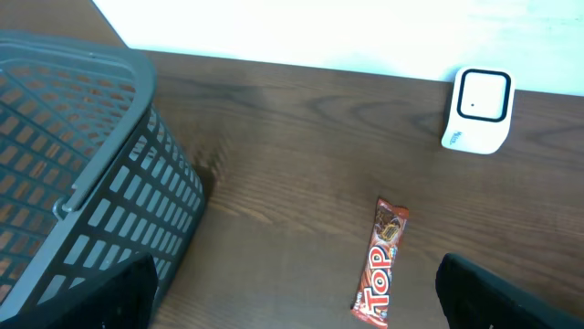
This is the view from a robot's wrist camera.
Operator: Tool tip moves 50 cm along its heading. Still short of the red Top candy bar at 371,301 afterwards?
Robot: no
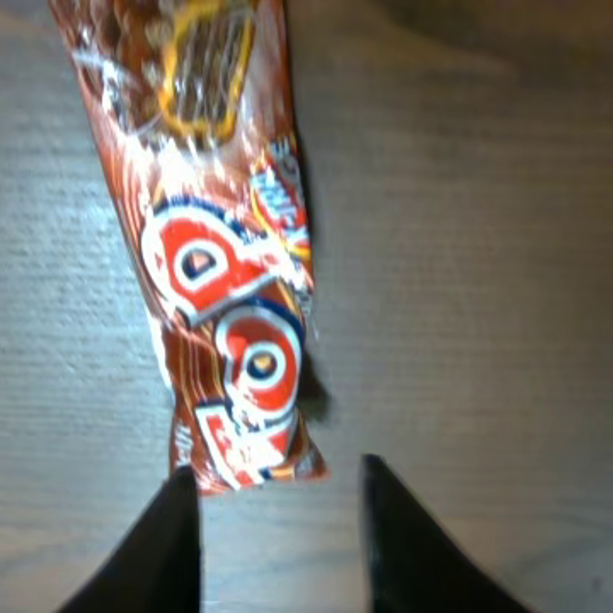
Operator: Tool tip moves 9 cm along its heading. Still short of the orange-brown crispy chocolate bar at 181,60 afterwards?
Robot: no
